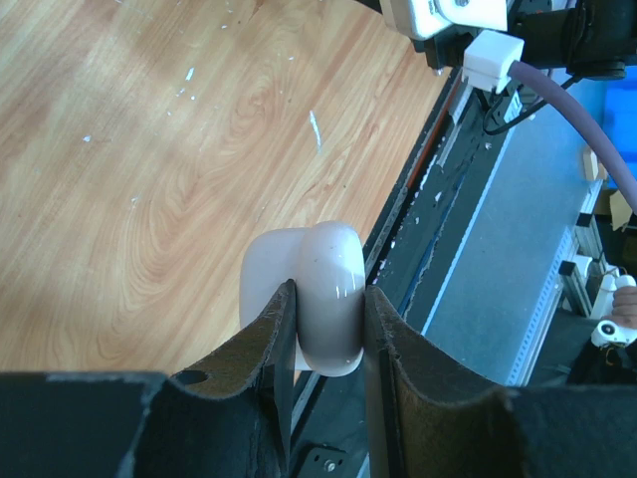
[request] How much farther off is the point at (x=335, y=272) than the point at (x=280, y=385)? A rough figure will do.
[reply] Approximately 5 cm
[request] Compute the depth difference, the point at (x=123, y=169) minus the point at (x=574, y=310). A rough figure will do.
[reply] Approximately -70 cm
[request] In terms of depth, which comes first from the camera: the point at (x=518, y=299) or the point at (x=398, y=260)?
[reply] The point at (x=398, y=260)
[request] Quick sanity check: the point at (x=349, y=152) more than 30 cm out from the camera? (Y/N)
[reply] Y
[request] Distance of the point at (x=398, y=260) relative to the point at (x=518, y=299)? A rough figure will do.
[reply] Approximately 36 cm
